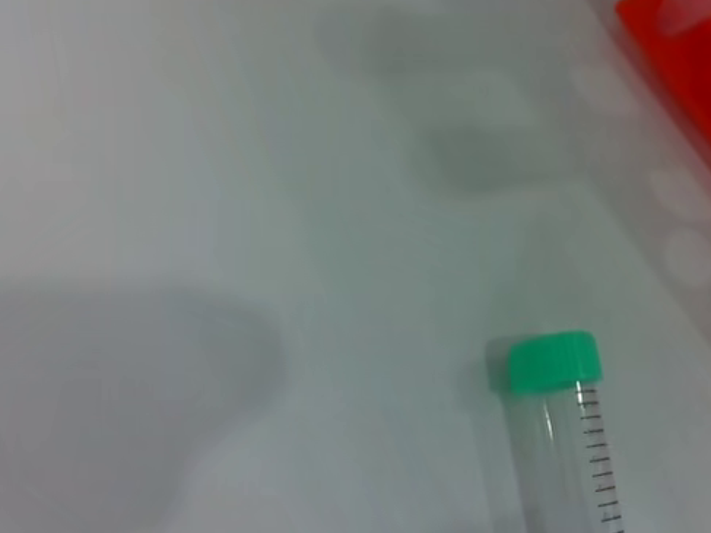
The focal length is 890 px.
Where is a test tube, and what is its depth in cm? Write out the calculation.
Position in the image: (556, 416)
Edges: (524, 488), (613, 474)
Size in the image = √((613 - 524)² + (488 - 474)²) = 90 px
Real size ≈ 1.9 cm
Distance = focal length · real size / size in the image = 890 · 1.9 / 90 = 18.8 cm
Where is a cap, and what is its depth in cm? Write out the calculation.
Position in the image: (546, 364)
Edges: (509, 371), (597, 353)
Size in the image = √((597 - 509)² + (371 - 353)²) = 90 px
Real size ≈ 1.9 cm
Distance = focal length · real size / size in the image = 890 · 1.9 / 90 = 18.8 cm
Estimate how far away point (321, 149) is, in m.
0.20
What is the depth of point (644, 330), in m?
0.22
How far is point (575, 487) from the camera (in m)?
0.19
